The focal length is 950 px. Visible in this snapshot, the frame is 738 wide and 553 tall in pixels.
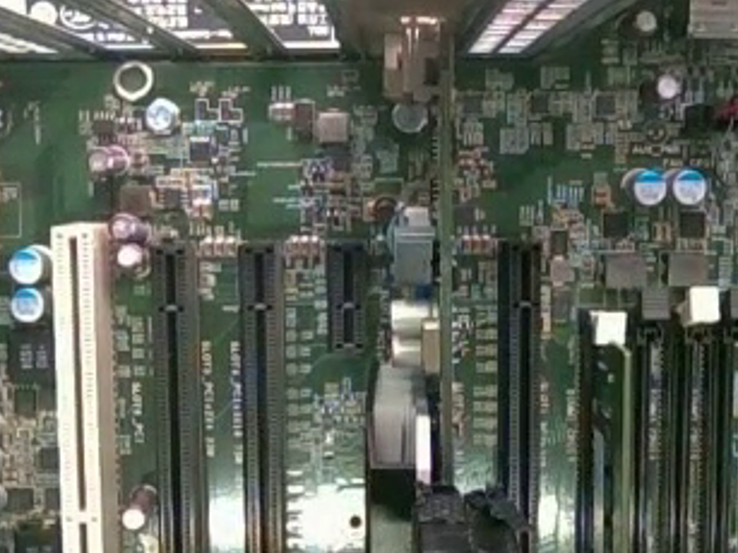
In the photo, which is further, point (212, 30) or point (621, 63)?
point (621, 63)

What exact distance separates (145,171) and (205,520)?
3.36 inches

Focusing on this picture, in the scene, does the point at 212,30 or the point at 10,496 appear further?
the point at 10,496

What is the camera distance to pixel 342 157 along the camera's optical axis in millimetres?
225

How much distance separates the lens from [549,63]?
221 mm

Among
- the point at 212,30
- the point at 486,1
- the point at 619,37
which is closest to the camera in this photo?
the point at 486,1

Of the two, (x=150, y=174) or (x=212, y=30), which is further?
(x=150, y=174)

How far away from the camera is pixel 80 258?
0.716 feet

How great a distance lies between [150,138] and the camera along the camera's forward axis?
0.739 feet

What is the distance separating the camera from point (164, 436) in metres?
0.233

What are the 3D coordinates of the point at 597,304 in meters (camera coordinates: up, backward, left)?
(-0.007, -0.227, -0.055)

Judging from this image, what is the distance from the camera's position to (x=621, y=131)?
0.222 m

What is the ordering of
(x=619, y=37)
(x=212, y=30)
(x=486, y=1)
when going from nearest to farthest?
(x=486, y=1), (x=212, y=30), (x=619, y=37)

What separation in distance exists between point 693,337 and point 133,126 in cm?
14.3

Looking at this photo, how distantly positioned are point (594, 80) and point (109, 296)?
126 mm

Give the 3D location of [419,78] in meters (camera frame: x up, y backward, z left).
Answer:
(0.036, -0.169, -0.009)

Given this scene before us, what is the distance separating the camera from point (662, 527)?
232 mm

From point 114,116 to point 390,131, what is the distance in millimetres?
65

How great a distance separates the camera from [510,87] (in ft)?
0.728

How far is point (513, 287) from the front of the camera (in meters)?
0.226

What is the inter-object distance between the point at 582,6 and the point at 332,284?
0.337 ft

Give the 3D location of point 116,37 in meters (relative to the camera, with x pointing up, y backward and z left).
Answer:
(0.049, -0.195, 0.052)

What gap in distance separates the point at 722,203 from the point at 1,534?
191mm
